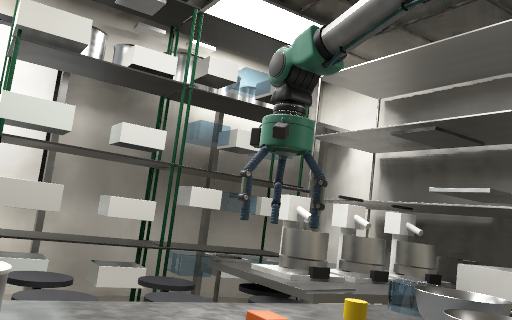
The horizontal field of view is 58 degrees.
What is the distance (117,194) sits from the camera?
4902mm

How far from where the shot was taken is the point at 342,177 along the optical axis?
584.9 cm

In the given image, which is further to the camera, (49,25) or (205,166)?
(205,166)

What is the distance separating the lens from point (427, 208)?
12.846 feet

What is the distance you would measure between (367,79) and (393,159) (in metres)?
1.000

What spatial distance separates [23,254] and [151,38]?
2.853 meters

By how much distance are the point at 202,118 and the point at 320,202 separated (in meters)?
4.734

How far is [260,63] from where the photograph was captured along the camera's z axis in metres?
5.936

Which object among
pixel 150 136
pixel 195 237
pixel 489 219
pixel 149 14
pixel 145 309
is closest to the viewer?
pixel 145 309

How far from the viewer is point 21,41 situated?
3065 mm

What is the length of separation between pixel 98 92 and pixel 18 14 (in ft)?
6.207

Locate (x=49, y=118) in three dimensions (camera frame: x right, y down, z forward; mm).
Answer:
(-1383, -278, 3113)

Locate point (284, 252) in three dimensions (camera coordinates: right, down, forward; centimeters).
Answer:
(18.1, 58.9, 295.9)

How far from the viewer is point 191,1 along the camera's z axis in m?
4.726

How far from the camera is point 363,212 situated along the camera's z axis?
136.34 inches

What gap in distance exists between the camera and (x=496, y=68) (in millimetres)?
4068

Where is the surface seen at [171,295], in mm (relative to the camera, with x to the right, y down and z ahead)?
(-448, 718, 2463)

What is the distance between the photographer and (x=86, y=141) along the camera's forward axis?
475.7 centimetres

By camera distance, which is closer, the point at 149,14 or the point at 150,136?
the point at 150,136

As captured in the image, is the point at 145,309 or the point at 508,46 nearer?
the point at 145,309

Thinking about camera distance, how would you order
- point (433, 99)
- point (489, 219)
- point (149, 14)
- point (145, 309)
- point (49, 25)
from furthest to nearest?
point (433, 99) > point (489, 219) > point (149, 14) > point (49, 25) > point (145, 309)

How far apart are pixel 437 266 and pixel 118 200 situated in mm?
2564

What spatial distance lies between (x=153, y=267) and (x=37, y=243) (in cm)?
132.2
